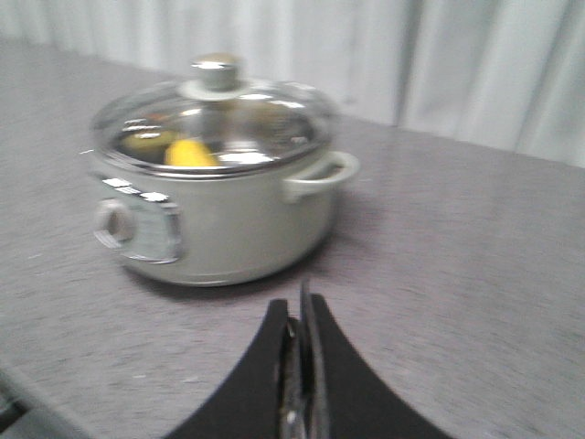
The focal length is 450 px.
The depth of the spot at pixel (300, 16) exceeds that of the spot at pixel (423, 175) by 5.0 inches.
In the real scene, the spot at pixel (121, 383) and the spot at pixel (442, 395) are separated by 9.9 inches, point to point.
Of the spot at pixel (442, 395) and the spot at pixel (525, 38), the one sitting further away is the spot at pixel (525, 38).
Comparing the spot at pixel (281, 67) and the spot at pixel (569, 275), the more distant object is the spot at pixel (281, 67).
